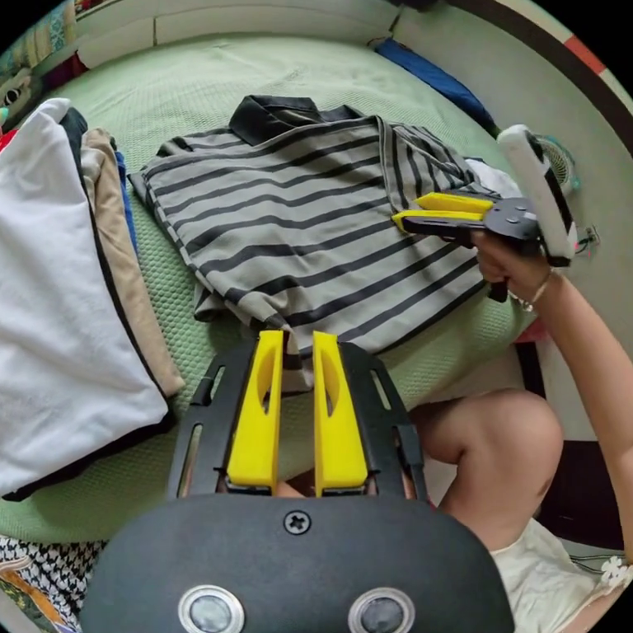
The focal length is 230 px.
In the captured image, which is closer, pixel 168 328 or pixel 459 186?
pixel 168 328

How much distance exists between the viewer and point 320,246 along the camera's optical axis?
0.861 ft

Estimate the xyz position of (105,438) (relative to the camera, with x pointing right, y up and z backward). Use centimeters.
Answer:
(-14.9, -8.0, -10.3)

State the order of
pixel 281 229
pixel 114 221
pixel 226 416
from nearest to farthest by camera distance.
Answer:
pixel 226 416 < pixel 114 221 < pixel 281 229

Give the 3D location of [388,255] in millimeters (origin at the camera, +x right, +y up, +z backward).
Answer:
(91, 78, -282)

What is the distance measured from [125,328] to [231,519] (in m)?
0.179

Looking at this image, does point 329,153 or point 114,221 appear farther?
point 329,153

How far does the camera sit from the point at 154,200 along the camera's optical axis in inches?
7.81

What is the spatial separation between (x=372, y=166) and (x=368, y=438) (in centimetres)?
36.9

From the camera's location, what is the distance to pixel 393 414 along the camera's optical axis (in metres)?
0.079

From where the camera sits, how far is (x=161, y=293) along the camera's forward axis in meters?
0.201

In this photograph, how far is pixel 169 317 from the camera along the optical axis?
0.653ft

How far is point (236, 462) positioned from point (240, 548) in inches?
1.10

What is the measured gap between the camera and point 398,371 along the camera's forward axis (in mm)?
246

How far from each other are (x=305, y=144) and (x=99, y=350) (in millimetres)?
336

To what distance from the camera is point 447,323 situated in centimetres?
28.2

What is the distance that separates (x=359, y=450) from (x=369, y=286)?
0.216 m

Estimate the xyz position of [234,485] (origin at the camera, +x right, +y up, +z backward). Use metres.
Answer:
(-0.024, -0.050, -0.054)

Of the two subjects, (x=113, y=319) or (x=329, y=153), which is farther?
(x=329, y=153)

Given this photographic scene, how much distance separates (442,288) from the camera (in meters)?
0.293

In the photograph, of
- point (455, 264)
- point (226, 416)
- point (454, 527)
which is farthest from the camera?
point (455, 264)

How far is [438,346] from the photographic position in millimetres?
270

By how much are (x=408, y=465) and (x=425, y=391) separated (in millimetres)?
222
